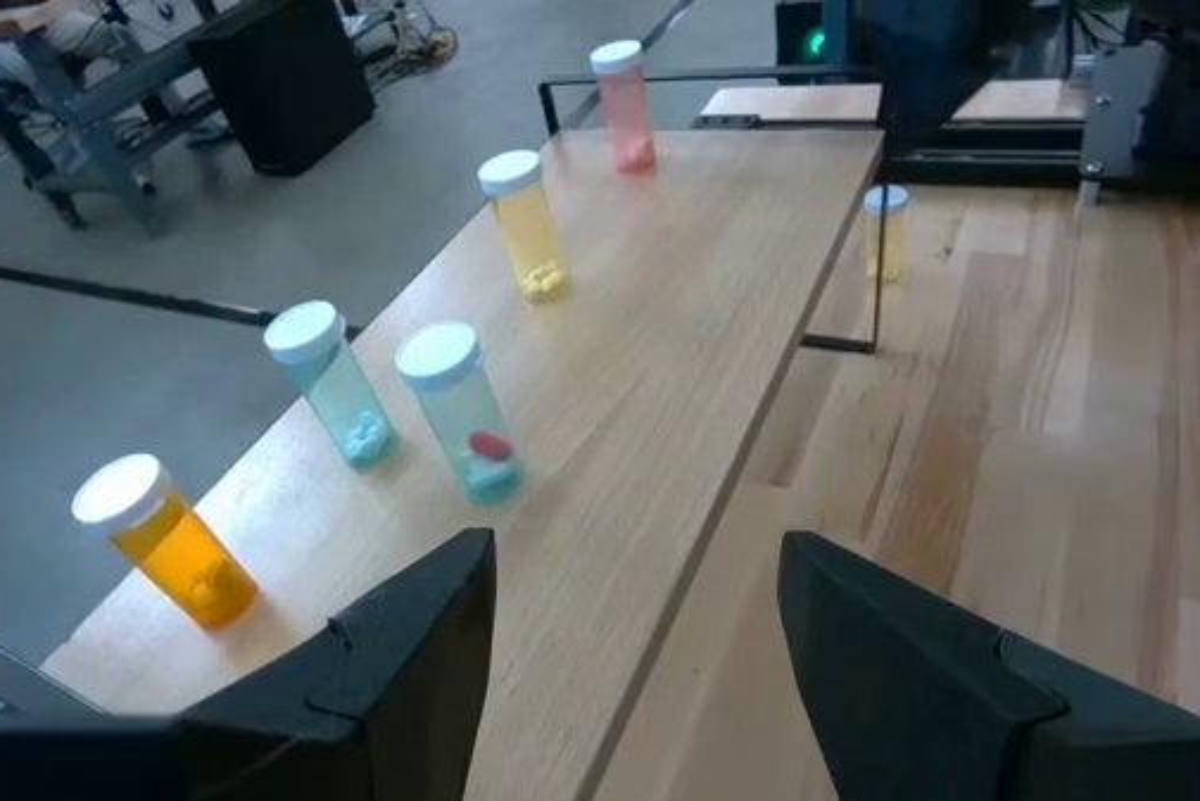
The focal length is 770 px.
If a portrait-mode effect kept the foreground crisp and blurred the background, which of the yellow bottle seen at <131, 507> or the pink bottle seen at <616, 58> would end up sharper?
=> The yellow bottle.
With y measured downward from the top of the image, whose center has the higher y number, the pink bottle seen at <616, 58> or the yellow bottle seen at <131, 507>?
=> The yellow bottle.
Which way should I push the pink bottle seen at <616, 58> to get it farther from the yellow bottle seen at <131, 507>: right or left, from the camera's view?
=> Right.
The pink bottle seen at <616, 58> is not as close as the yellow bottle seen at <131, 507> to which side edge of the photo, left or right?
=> Left.
